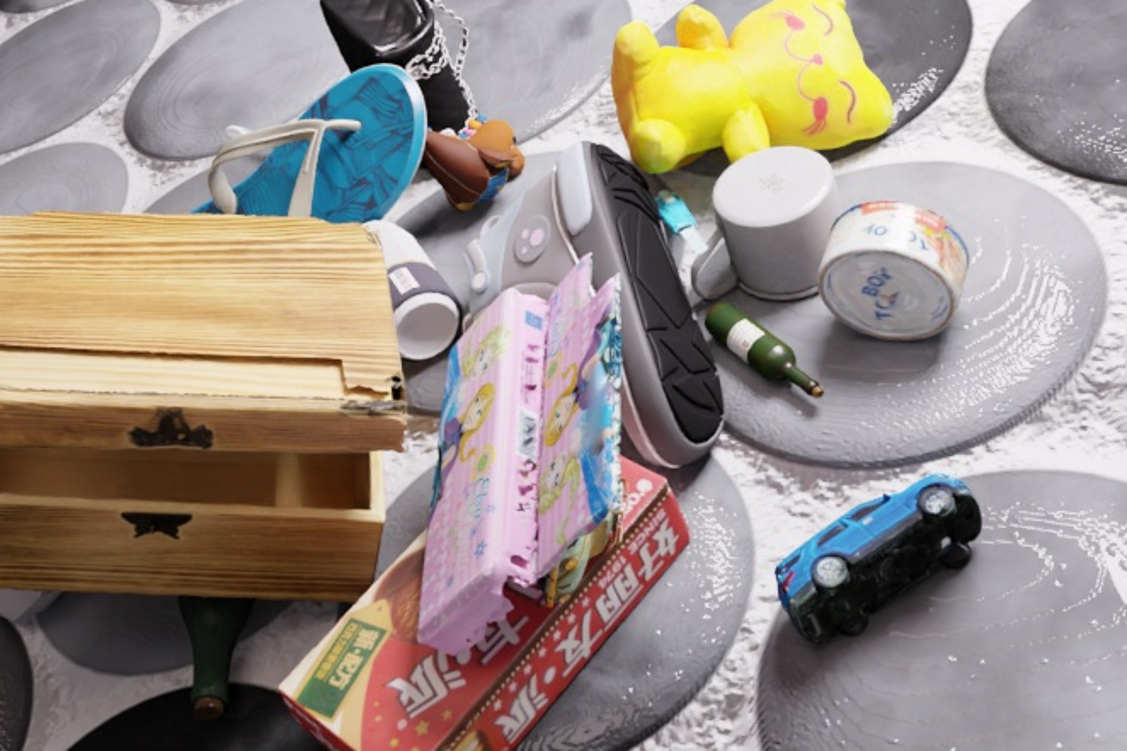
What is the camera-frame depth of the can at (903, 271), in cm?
96.4
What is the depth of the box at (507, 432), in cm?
88.6
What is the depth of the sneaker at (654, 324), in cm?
105.1
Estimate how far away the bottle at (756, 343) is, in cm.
99.8
